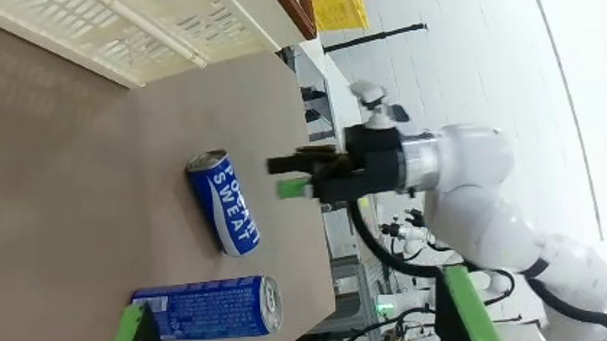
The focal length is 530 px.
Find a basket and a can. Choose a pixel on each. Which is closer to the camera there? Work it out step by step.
Basket: at (340, 9), depth ≈ 149.8 cm
Can: at (237, 308), depth ≈ 41.3 cm
Compare the depths: 41.3 < 149.8
Closer to the camera: can
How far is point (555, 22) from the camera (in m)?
3.468
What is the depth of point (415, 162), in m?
0.670
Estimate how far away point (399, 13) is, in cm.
402.1
